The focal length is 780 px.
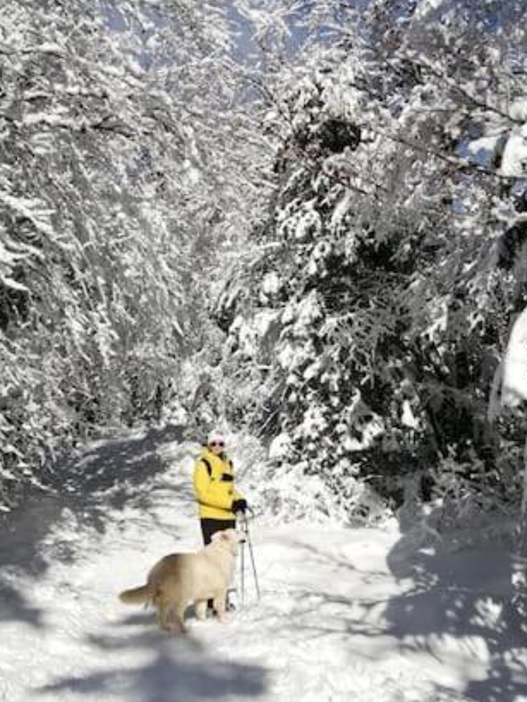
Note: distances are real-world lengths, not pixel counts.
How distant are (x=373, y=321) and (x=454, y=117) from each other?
6.62 metres

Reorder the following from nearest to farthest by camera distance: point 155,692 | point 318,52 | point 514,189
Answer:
point 155,692
point 514,189
point 318,52

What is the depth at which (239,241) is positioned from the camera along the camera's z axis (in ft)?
48.2

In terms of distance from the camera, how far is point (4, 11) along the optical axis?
24.3ft

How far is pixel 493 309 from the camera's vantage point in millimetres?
9040

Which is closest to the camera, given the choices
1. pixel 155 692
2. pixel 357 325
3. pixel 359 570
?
pixel 155 692

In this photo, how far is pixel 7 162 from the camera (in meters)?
8.71

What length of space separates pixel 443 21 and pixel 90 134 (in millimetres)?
5086

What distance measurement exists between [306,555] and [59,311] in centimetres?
440

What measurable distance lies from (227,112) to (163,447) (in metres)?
9.94

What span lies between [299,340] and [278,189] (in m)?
2.60

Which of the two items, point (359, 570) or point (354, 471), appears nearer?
point (359, 570)

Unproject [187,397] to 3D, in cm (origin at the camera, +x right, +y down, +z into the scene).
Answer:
(-197, 120, 2030)

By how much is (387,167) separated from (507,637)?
5.48 m

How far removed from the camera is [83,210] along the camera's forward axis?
933cm

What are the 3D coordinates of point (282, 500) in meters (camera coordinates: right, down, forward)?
(0.29, 2.26, 11.85)

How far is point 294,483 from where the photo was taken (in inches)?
472

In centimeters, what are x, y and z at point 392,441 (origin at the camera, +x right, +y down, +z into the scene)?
(198, 139, 1199)

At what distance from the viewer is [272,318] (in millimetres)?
12850

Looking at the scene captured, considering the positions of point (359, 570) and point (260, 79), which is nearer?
point (359, 570)

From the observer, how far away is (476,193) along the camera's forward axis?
24.1ft

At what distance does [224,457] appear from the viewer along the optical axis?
8562 mm
